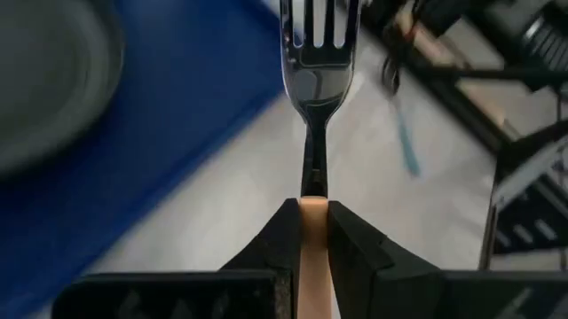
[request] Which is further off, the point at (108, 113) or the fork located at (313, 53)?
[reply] the point at (108, 113)
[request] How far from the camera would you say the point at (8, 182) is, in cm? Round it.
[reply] roughly 21 centimetres
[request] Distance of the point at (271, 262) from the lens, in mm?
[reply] roughly 61 millimetres
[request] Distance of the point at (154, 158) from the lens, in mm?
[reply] roughly 265 millimetres
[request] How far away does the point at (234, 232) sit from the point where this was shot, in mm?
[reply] roughly 272 millimetres
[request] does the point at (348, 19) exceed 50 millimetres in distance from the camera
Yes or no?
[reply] yes
